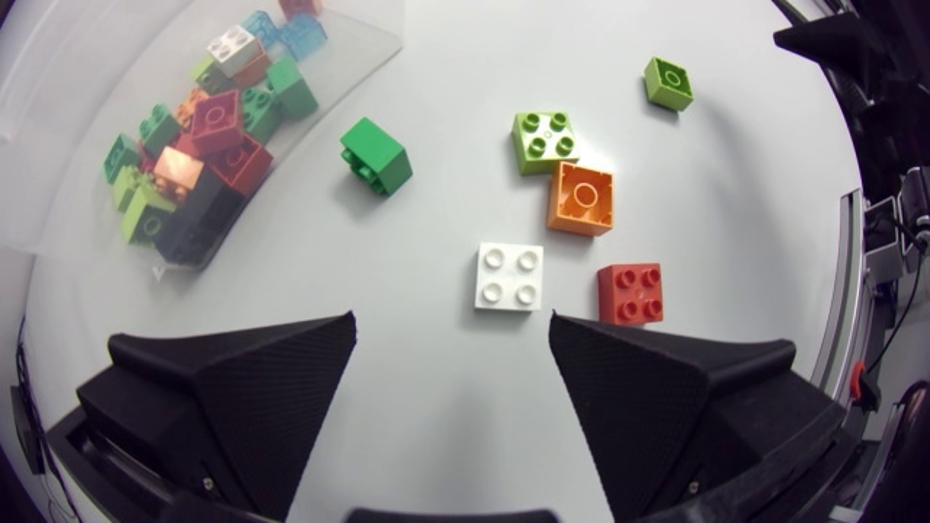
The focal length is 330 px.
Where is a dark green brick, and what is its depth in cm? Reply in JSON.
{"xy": [377, 154], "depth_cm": 15.7}
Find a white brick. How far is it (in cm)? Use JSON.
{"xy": [510, 276], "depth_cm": 15.4}
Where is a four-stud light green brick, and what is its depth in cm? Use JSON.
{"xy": [545, 141], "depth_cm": 16.6}
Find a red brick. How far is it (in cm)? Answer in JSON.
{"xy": [629, 291], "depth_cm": 14.9}
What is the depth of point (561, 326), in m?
0.10
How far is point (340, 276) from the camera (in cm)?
17.4
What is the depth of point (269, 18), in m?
0.11
